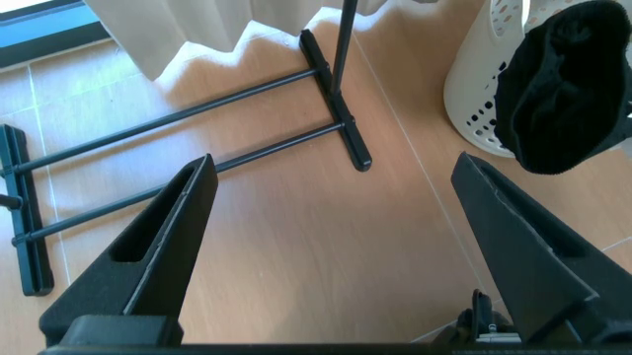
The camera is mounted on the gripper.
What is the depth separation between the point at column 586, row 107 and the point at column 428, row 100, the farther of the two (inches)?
15.0 inches
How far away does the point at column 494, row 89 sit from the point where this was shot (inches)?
23.8 inches
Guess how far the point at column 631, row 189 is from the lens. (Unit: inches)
30.9 inches
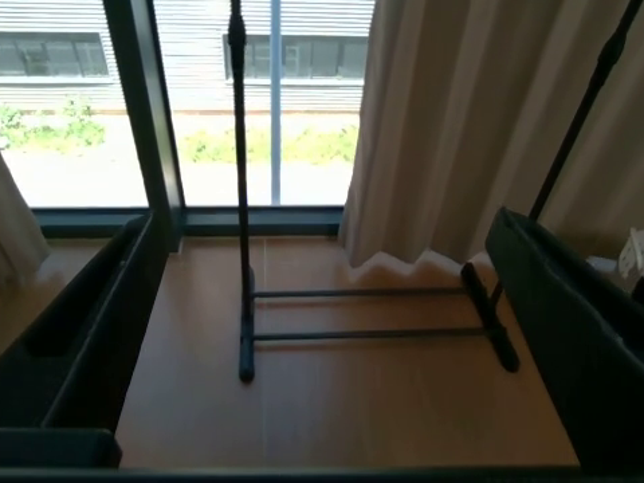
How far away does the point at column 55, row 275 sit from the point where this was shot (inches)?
60.5 inches
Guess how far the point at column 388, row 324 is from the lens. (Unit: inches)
57.0 inches
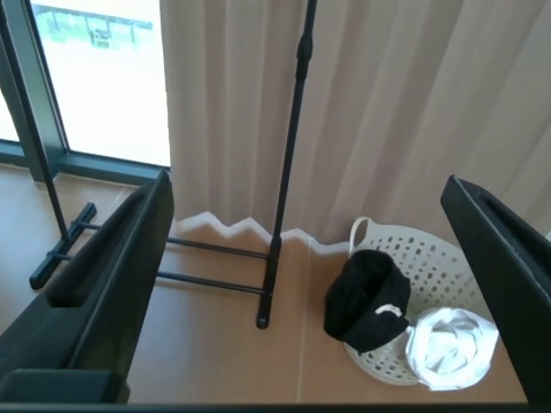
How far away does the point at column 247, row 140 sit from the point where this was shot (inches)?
50.9 inches
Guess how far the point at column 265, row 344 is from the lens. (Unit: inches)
46.4 inches
